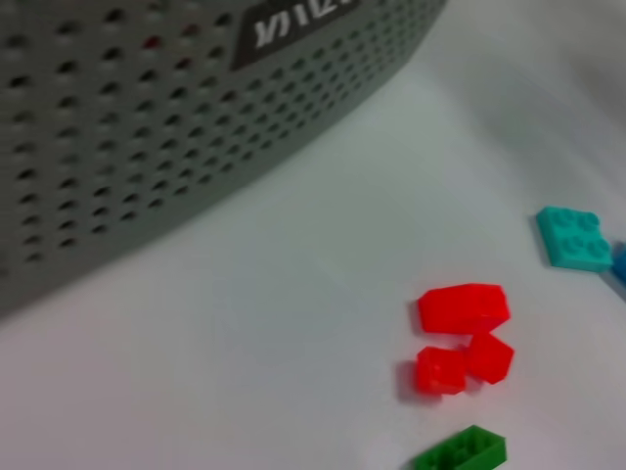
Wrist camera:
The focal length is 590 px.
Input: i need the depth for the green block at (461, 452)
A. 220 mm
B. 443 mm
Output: A. 220 mm
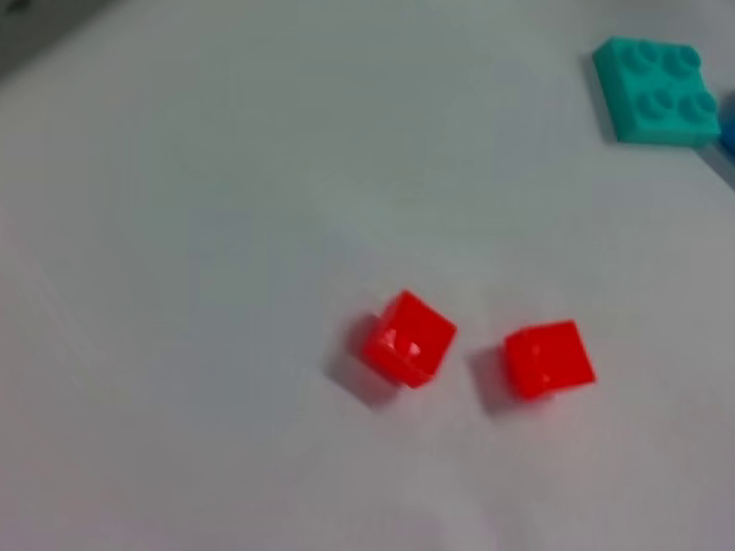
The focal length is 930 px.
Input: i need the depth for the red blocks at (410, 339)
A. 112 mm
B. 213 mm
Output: B. 213 mm
